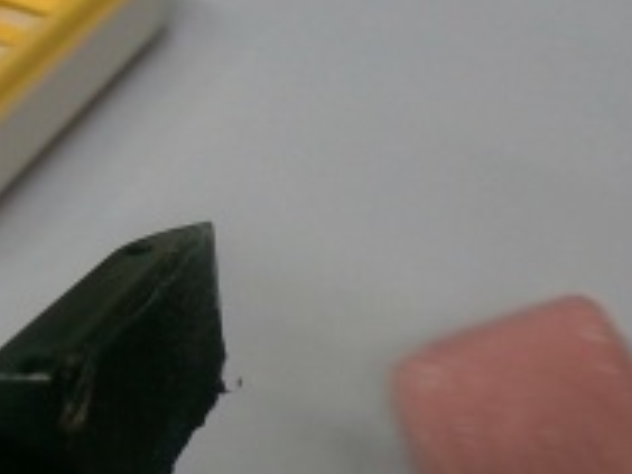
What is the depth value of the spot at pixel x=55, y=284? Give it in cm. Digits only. 21.5
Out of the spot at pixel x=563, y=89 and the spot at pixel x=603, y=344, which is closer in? spot at pixel x=603, y=344
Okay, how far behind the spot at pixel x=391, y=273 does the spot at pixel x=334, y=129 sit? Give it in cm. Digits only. 3.5
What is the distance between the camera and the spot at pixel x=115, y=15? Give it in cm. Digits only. 23.9
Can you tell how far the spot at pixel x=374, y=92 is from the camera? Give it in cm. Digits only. 24.9
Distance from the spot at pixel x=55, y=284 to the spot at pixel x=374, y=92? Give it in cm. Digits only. 11.5
